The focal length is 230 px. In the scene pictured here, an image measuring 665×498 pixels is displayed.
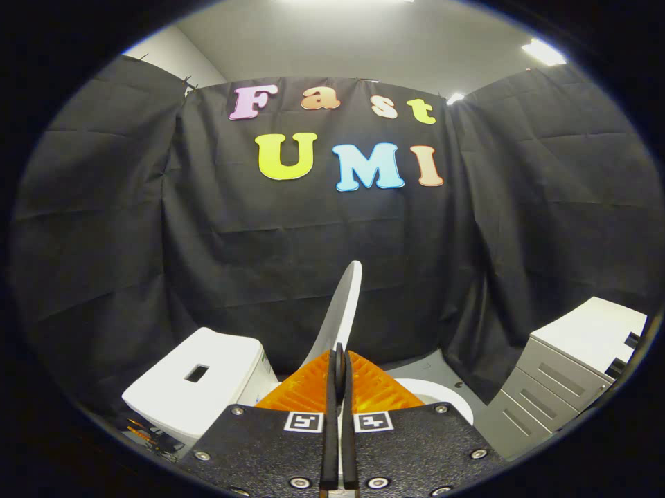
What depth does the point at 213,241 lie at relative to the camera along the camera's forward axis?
999 millimetres

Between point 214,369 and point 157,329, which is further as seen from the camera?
point 157,329

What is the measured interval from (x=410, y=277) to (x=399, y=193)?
21.04 inches

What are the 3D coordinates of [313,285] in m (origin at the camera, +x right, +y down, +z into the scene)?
(-0.095, 0.204, 1.101)

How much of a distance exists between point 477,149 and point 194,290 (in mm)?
1868

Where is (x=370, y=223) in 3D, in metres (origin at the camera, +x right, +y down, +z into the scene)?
(0.197, -0.155, 1.156)

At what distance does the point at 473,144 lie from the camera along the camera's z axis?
1132 millimetres

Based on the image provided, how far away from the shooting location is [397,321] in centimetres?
116.8

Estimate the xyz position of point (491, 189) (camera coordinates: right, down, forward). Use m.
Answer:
(0.899, -0.407, 1.026)

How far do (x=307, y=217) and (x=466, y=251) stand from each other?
3.094 feet

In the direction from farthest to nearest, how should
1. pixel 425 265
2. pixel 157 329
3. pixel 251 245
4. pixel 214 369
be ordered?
pixel 425 265 > pixel 251 245 > pixel 157 329 > pixel 214 369

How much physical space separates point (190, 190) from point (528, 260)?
5.645ft

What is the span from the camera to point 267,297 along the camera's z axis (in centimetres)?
105.9

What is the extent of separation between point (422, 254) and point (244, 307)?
1.000 m

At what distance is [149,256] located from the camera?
2.448 feet

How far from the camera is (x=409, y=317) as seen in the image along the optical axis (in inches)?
46.61

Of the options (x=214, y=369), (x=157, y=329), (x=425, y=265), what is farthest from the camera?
(x=425, y=265)

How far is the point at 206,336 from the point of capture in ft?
1.461

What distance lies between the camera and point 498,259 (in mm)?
981

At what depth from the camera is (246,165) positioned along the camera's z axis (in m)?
1.053

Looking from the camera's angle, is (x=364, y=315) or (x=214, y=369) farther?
(x=364, y=315)

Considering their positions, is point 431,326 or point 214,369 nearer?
point 214,369

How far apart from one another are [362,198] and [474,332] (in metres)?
1.084
